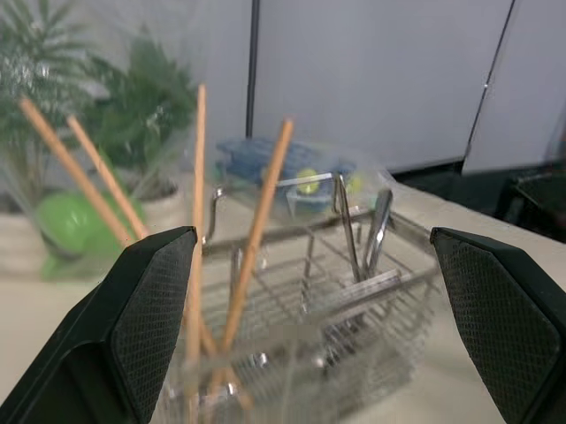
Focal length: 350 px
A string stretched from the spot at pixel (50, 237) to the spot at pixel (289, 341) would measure 11.1in.
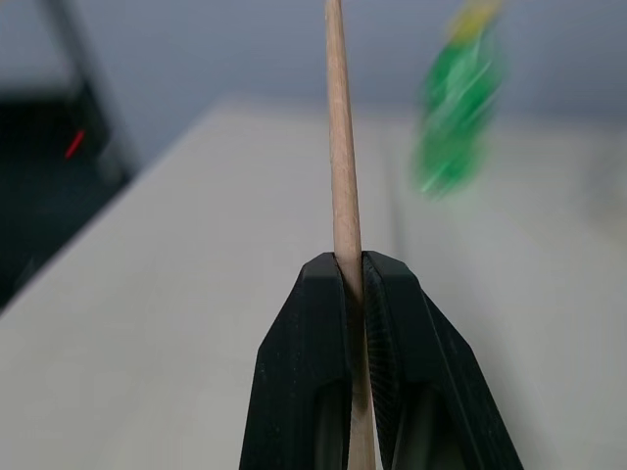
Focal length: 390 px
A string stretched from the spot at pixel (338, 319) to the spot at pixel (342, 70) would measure 3.2in.
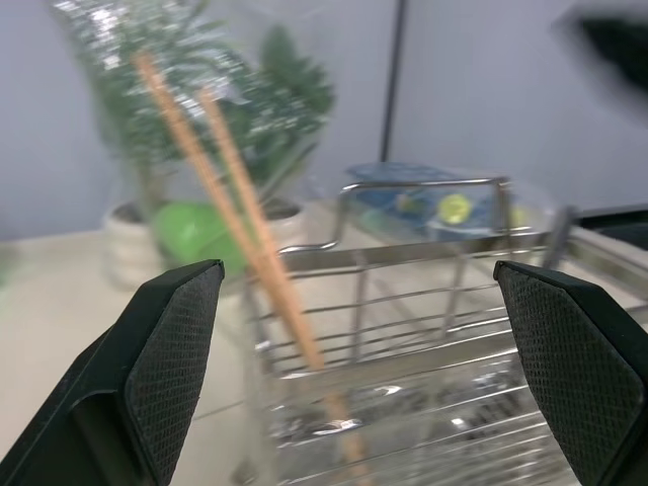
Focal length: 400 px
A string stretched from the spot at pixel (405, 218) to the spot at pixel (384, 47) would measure 19.1in.
